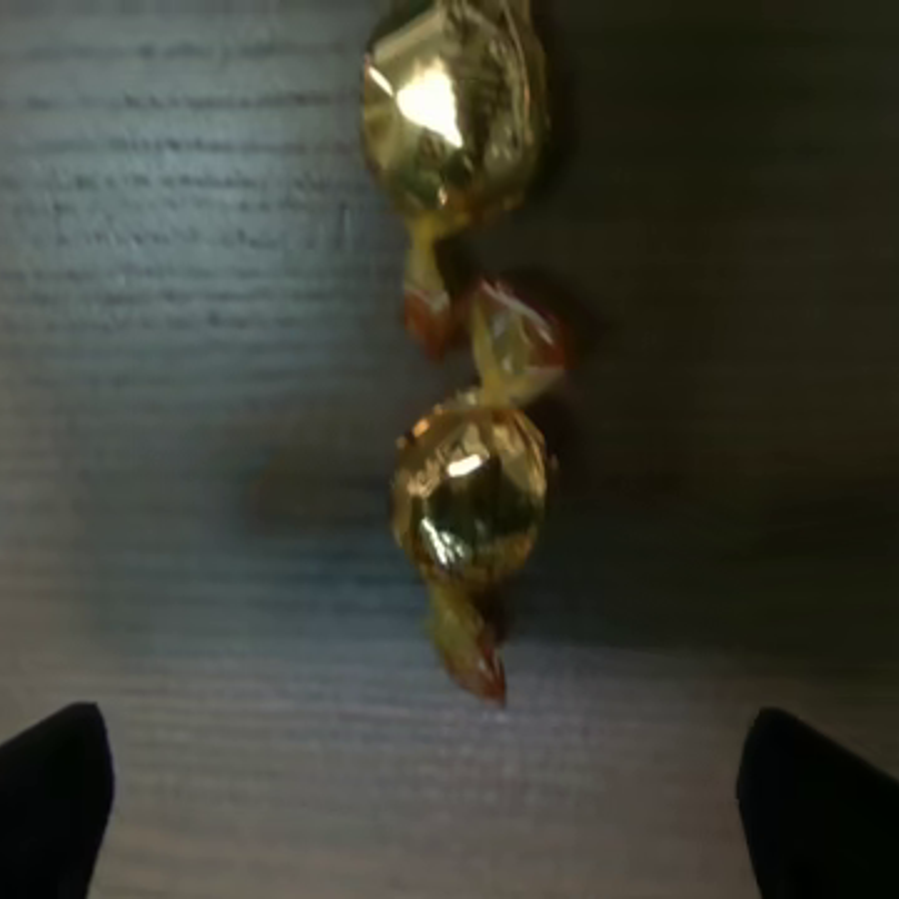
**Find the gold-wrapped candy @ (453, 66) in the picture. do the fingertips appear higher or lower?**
lower

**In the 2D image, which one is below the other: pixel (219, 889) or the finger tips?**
pixel (219, 889)

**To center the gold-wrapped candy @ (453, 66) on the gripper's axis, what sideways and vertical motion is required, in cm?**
0.1 centimetres to the right / 7.0 centimetres up

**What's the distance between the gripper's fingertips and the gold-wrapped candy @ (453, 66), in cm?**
7.3 centimetres

